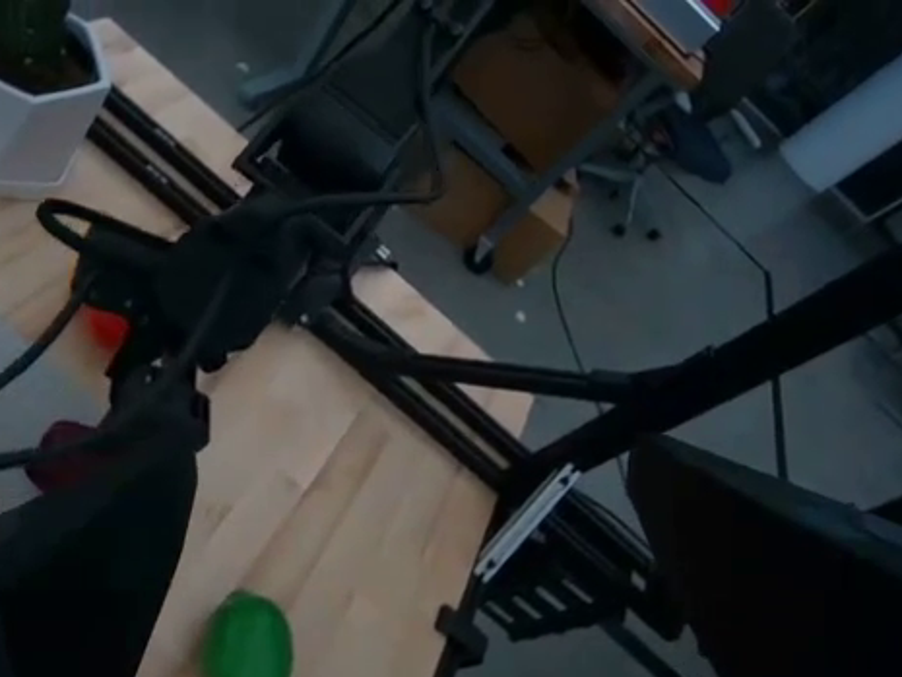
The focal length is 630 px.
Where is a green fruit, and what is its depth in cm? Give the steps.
Position in the image: (249, 643)
Edges: (204, 644), (291, 644)
Span in pixels = 291 − 204 = 87 px
True span ≈ 6.4 cm
Distance from the camera = focal length × true span ÷ span in pixels = 630 × 6.4 ÷ 87 = 46.3 cm
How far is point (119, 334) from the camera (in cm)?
54.8
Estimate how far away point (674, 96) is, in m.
3.408
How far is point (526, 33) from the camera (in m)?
2.146
